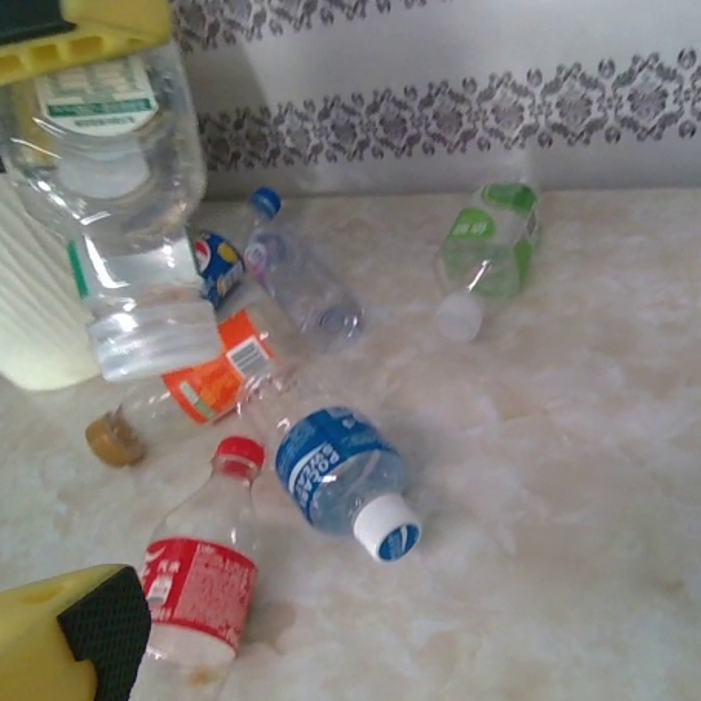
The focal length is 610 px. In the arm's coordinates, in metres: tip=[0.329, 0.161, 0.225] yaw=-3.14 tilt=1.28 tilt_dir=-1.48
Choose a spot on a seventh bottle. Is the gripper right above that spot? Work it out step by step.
Seventh bottle: at (108, 221)
Going straight down, the gripper lands: below the image
Offset right in the image: about -0.105 m
Offset up in the image: about 0.129 m
Image right, in the arm's axes = (cos(yaw), sin(yaw)) = (cos(-3.14), sin(-3.14)) = (-1.000, -0.002)
Image up, in the arm's axes = (-sin(yaw), cos(yaw)) = (0.002, -1.000)
Move = offset right * image right + offset up * image up = -0.105 * (-1.000, -0.002) + 0.129 * (0.002, -1.000) = (0.105, -0.129) m
New position = tip + move = (0.329, 0.161) + (0.105, -0.129) = (0.434, 0.032) m
Length of the move = sqrt(0.105^2 + (-0.129)^2) = 0.166 m
Lined up (within 0.02 m)? 0.166 >= 0.02, so no
